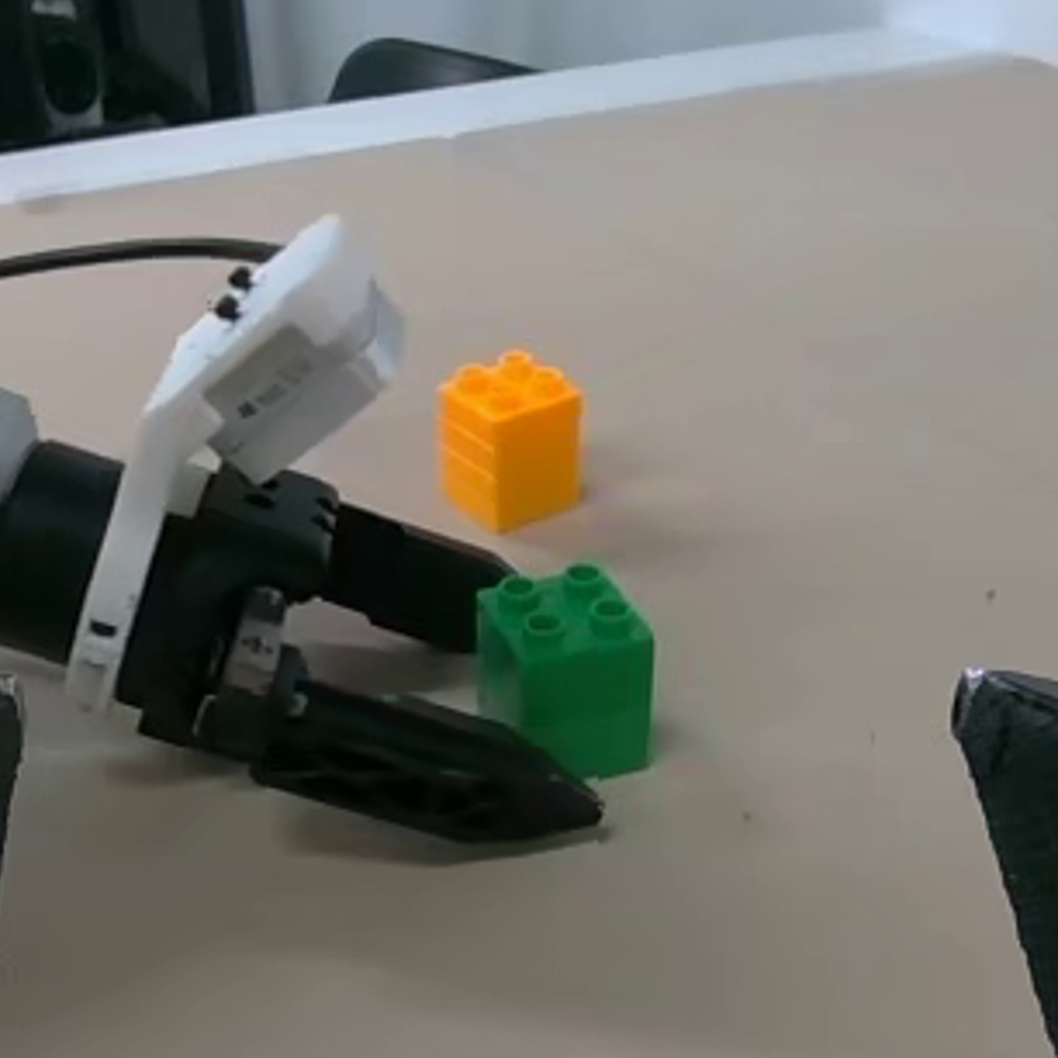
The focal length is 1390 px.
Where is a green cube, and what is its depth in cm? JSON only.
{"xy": [565, 648], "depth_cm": 28.5}
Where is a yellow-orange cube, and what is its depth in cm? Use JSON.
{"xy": [509, 416], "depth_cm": 37.4}
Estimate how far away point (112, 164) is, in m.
0.74
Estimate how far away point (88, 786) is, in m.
0.31
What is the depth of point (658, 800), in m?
0.30
